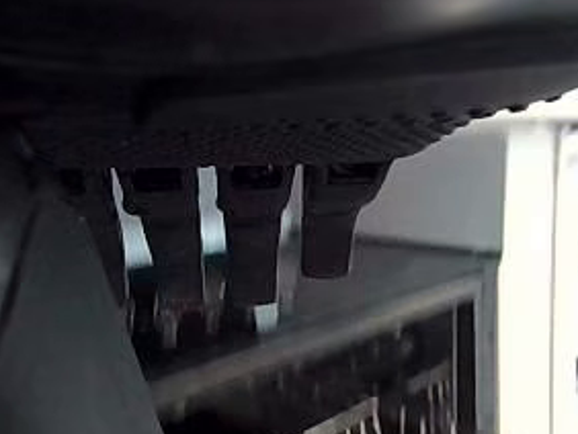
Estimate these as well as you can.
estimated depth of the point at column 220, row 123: 78 millimetres.
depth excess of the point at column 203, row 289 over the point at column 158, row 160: 92 millimetres.
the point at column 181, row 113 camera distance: 69 millimetres.
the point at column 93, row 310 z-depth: 62 millimetres.
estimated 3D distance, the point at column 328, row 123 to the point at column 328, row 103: 16 millimetres.
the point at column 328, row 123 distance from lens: 88 millimetres.
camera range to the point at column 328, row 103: 72 millimetres.
